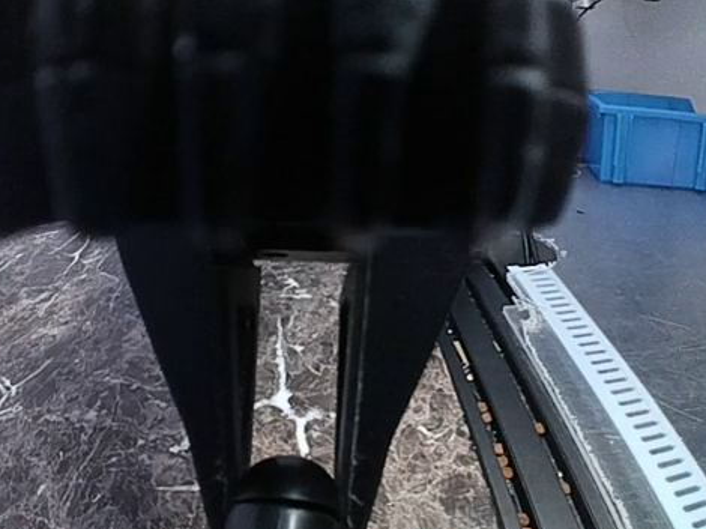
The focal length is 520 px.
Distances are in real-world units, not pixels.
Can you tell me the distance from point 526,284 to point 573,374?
0.125 meters

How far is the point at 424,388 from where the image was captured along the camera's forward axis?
1.064 feet

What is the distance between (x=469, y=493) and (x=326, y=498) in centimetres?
18.0

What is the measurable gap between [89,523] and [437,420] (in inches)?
8.24

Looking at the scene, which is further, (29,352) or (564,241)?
(564,241)

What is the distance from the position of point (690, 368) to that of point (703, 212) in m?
0.365

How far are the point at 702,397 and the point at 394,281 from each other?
0.308 m

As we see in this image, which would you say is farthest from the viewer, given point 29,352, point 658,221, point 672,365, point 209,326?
point 658,221

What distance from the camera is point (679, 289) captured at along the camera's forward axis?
40.8 centimetres

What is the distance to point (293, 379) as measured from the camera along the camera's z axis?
0.340 m

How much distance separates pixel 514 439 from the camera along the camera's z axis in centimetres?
27.8

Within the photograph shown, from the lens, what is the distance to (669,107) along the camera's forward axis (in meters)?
0.723

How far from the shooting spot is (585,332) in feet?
1.182

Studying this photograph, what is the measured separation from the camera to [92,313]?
0.435 metres

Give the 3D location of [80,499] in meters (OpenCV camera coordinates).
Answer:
(-0.152, 0.133, 0.242)

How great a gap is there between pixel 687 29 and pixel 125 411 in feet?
3.776

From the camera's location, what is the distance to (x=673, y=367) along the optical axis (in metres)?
0.315

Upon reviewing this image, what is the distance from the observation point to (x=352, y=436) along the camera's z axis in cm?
9.9

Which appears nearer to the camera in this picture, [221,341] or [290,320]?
[221,341]

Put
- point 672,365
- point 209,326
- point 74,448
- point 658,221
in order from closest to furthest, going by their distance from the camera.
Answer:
point 209,326 < point 74,448 < point 672,365 < point 658,221

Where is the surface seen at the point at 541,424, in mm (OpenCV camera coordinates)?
(116, 95, 290)

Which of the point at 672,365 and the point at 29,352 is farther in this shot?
the point at 29,352

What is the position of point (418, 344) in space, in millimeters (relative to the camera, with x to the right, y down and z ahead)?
(12, 15, 96)
